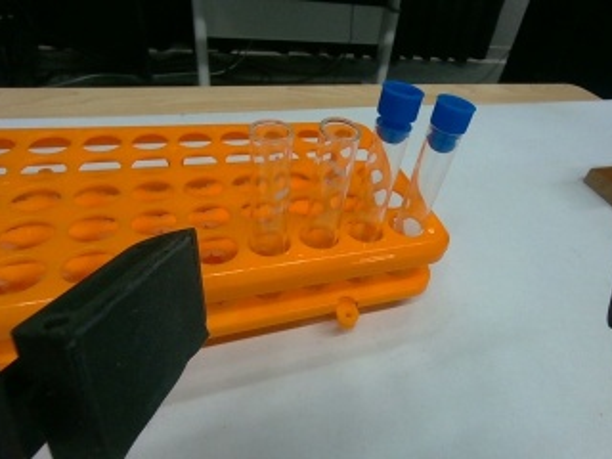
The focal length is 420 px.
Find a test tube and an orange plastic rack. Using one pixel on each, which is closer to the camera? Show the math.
Test tube: at (452, 111), depth ≈ 16.2 cm
Orange plastic rack: at (73, 192), depth ≈ 18.4 cm
Compare the depths: 16.2 < 18.4
Closer: test tube
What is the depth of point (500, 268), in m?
0.269
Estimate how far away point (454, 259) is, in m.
0.268
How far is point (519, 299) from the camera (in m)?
0.251
